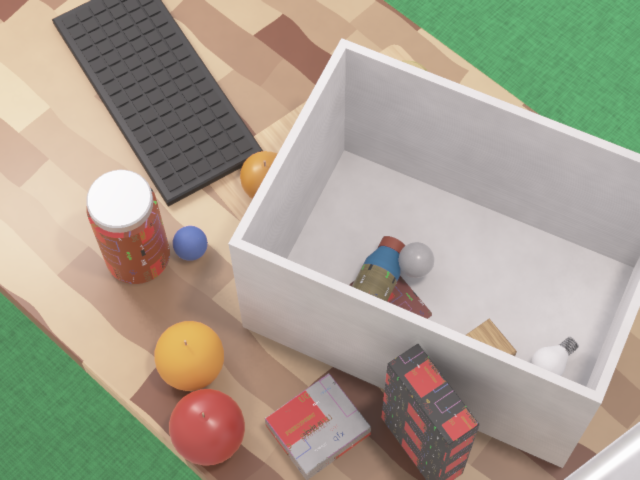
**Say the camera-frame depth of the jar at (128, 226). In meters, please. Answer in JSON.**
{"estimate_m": 1.34}

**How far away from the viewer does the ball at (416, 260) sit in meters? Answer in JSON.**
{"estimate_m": 1.42}

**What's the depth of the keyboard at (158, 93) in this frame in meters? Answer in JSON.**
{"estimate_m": 1.56}

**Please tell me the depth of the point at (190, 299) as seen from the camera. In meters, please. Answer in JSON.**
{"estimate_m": 1.47}

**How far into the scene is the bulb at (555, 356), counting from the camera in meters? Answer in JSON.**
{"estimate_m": 1.39}

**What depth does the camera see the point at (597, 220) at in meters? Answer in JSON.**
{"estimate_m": 1.42}

